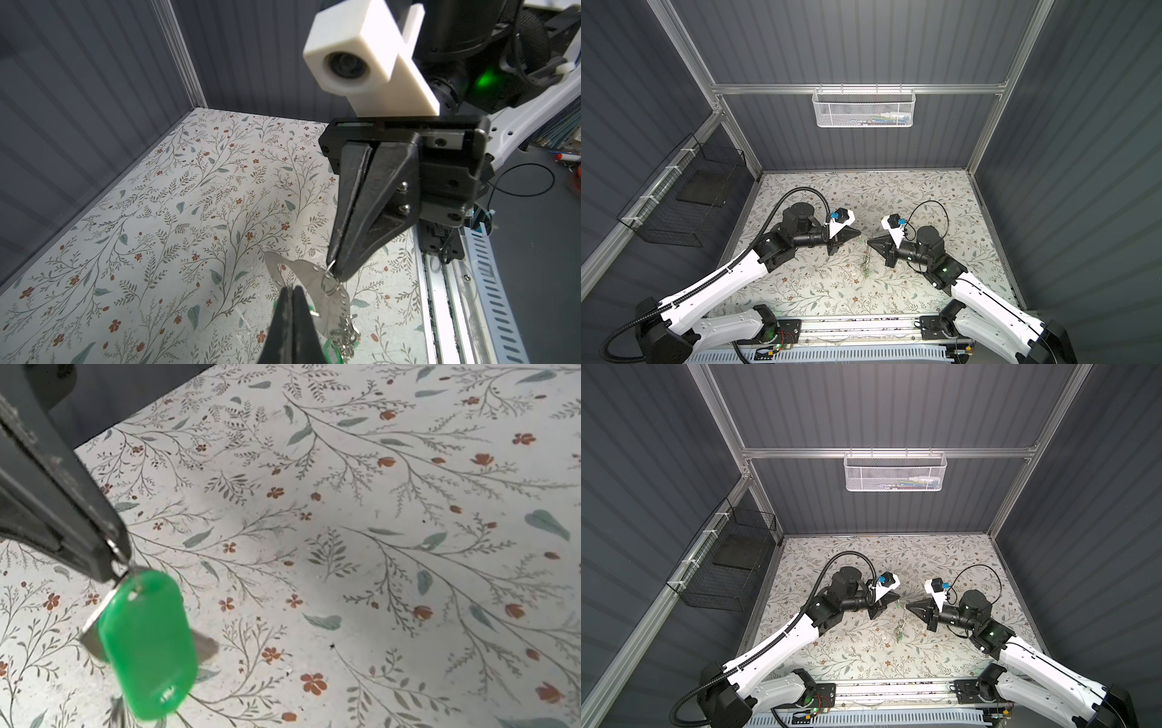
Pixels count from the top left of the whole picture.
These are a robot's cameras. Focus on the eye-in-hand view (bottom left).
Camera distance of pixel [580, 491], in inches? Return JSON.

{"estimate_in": 18.7}

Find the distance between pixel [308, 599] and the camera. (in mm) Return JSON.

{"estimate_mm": 431}

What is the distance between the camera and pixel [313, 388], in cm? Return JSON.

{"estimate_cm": 63.9}

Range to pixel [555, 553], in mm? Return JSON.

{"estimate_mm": 439}

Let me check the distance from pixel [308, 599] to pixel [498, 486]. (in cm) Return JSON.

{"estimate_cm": 18.4}

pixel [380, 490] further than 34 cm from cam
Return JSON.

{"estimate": true}

